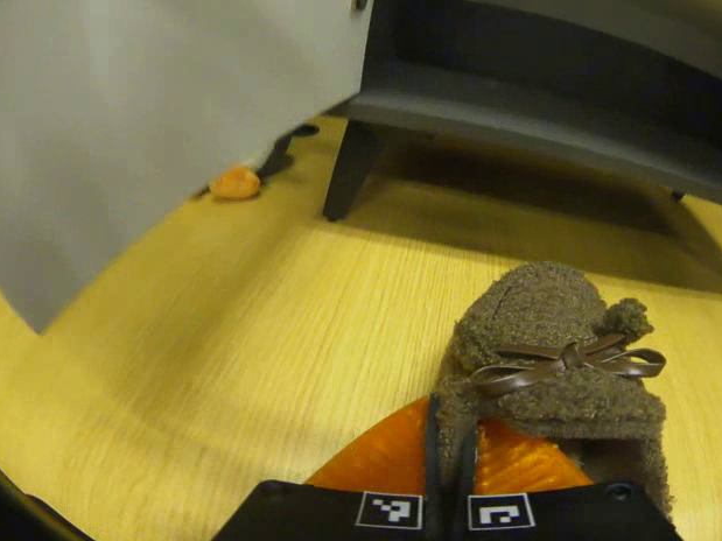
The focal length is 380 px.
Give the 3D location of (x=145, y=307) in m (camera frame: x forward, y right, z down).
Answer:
(0.218, -0.146, 0.030)

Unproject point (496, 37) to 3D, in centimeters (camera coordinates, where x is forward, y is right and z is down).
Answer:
(32.1, 13.4, -29.7)

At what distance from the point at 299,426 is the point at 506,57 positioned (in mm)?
438

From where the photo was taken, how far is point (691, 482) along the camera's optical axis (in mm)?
111

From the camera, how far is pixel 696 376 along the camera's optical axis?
6.49 inches

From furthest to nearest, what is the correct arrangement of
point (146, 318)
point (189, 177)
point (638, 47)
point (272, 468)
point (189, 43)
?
point (638, 47), point (146, 318), point (272, 468), point (189, 177), point (189, 43)

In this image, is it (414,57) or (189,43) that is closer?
(189,43)

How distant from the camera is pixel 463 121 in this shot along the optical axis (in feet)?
0.691

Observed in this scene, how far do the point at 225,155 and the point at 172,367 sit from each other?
5.34 inches

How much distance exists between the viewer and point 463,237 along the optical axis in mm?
283

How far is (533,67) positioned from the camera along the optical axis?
0.331 meters

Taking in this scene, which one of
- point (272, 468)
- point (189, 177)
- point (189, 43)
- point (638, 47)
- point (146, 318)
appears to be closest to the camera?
point (189, 43)

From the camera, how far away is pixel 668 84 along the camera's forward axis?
27.7 centimetres

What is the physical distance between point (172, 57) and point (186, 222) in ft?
0.743

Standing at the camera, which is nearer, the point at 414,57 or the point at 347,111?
the point at 347,111

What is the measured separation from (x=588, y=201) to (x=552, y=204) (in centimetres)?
5.4

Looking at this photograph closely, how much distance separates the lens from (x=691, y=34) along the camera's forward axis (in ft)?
0.712

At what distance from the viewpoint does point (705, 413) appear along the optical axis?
0.142 meters

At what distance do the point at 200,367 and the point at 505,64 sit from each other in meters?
0.436

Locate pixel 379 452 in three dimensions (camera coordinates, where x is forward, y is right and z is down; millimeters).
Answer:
(103, 2, 64)

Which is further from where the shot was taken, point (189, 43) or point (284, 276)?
point (284, 276)

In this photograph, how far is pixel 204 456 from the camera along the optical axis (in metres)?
0.149

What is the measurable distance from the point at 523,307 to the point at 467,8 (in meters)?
0.383
